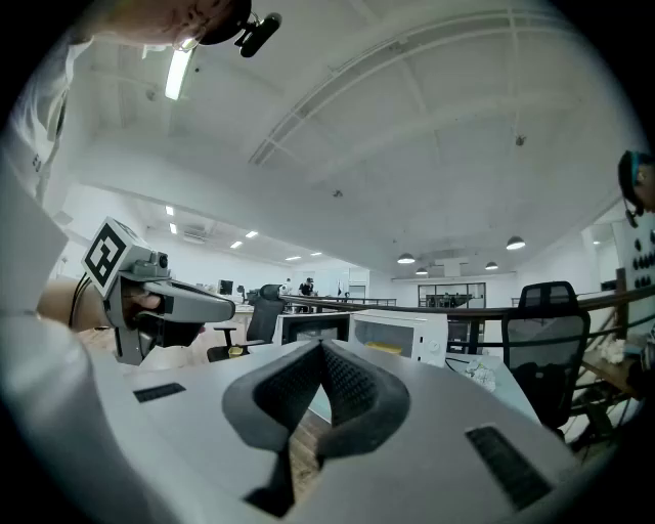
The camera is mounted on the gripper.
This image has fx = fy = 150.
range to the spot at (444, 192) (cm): 287.9
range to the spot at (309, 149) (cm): 230.0
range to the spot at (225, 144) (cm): 195.3
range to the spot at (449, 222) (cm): 370.3
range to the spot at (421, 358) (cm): 46.9
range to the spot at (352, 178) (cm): 291.5
